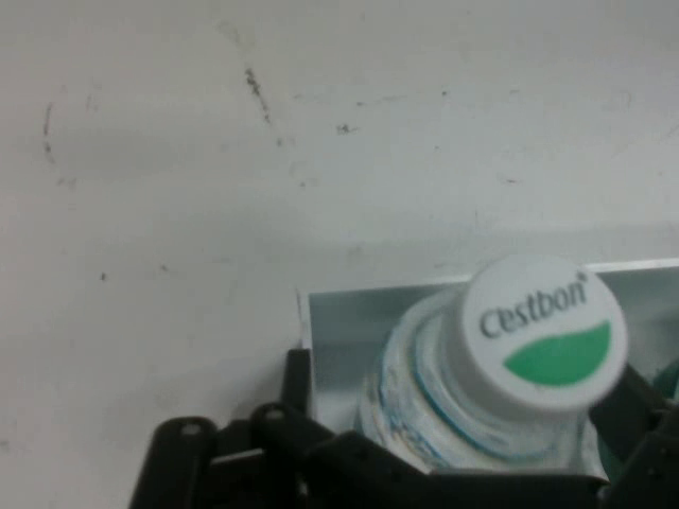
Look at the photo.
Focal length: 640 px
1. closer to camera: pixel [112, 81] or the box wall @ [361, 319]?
box wall @ [361, 319]
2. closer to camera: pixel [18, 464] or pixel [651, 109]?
pixel [18, 464]
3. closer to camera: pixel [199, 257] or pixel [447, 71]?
pixel [199, 257]
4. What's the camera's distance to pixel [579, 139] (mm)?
370
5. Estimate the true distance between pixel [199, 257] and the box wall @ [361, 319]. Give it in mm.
105
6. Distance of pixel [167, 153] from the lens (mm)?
364
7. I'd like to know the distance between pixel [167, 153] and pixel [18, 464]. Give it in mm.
175
